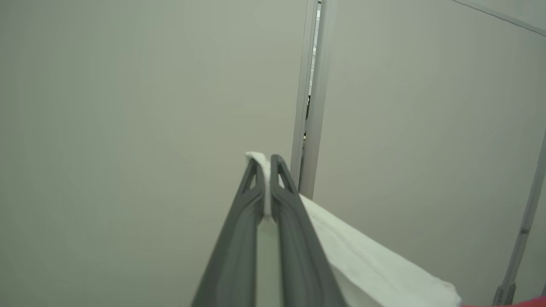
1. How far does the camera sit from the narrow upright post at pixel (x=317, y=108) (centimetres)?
55.3 cm
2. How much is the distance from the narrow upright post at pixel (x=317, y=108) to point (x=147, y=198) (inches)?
18.7 in
